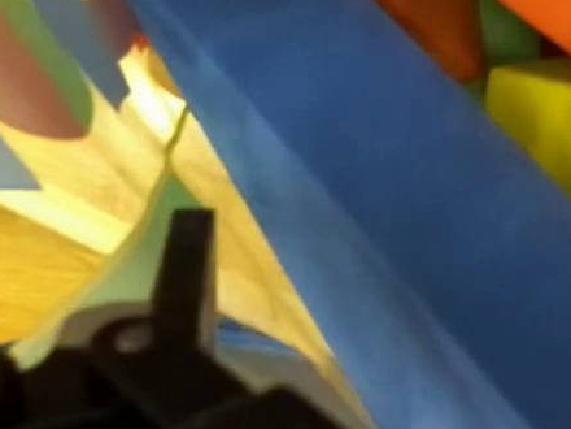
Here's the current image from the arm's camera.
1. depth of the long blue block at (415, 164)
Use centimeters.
17.6 centimeters.
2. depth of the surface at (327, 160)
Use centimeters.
17.6 centimeters.
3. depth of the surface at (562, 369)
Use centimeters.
15.8 centimeters.
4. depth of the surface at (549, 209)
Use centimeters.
17.2 centimeters.
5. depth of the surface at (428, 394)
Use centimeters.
17.0 centimeters.
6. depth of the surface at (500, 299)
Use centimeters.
16.4 centimeters.
